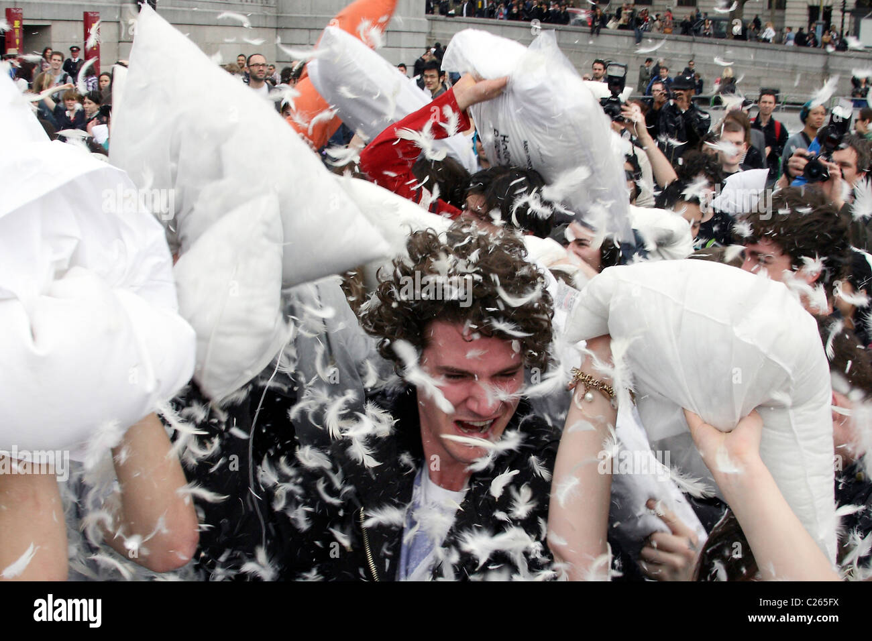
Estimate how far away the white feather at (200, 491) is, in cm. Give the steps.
Edges: (178, 491), (229, 496)
True span ≈ 9.1 cm
Span in pixels = sqrt((229 - 178)^2 + (496 - 491)^2) = 51 px
Focal length ≈ 840 px
Distance = focal length * true span / span in pixels = 840 * 9.1 / 51 = 149.9 cm
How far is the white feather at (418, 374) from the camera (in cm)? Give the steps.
Edges: (394, 341), (449, 413)
True span ≈ 18.8 cm
Span in pixels = sqrt((449 - 394)^2 + (413 - 341)^2) = 91 px
Distance = focal length * true span / span in pixels = 840 * 18.8 / 91 = 173.5 cm
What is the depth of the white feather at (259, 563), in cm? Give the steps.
Edges: (241, 569), (278, 569)
True span ≈ 7.6 cm
Span in pixels = 278 - 241 = 37 px
Distance = focal length * true span / span in pixels = 840 * 7.6 / 37 = 172.5 cm
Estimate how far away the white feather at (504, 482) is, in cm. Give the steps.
Edges: (516, 469), (494, 497)
True span ≈ 7.1 cm
Span in pixels = sqrt((516 - 494)^2 + (497 - 469)^2) = 36 px
Distance = focal length * true span / span in pixels = 840 * 7.1 / 36 = 165.7 cm
